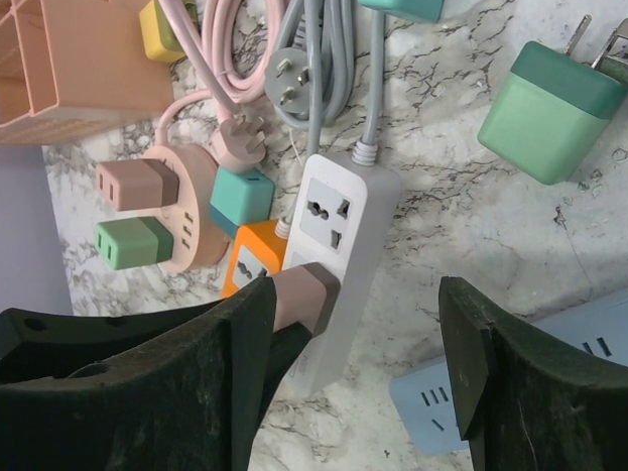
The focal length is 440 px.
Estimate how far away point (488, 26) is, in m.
0.205
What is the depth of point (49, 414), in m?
0.046
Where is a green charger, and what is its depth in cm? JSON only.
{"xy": [560, 100], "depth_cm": 16.6}
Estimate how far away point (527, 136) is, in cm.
17.6
